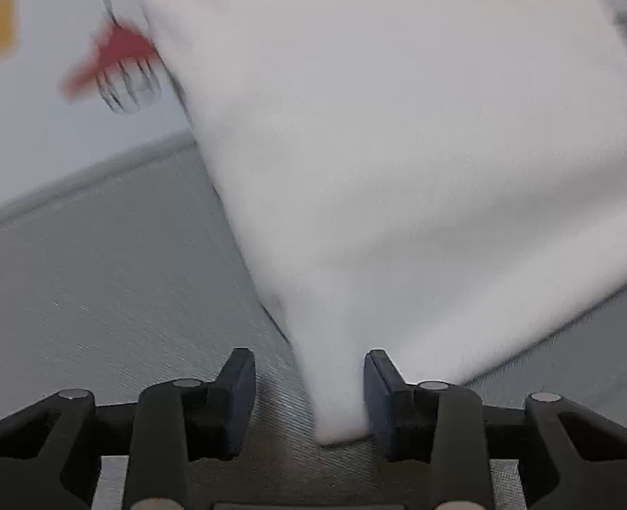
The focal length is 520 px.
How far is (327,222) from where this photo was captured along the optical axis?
18.8cm

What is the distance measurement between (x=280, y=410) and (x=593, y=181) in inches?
6.28

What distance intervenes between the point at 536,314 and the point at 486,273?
0.086 ft

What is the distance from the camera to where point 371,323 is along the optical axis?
182mm

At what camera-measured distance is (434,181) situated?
190mm

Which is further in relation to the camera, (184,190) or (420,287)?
(184,190)

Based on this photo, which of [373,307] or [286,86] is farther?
[286,86]

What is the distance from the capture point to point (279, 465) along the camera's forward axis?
18.6 cm

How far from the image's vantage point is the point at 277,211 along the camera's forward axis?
7.52 inches

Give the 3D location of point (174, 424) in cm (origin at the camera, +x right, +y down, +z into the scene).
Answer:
(-2.5, 3.0, 8.7)

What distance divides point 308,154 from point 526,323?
106mm

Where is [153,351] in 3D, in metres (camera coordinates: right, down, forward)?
(-0.066, 0.040, 0.205)

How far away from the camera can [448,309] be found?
186 millimetres

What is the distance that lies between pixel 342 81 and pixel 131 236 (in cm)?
11.7

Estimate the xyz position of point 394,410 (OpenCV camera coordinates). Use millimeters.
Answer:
(17, 33, 106)

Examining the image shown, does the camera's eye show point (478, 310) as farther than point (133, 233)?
No

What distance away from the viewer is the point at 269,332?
210 mm

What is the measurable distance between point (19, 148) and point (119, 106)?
0.203 feet

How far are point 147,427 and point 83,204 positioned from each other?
18.0 centimetres

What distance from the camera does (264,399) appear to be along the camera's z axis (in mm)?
197

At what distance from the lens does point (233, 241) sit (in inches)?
8.93
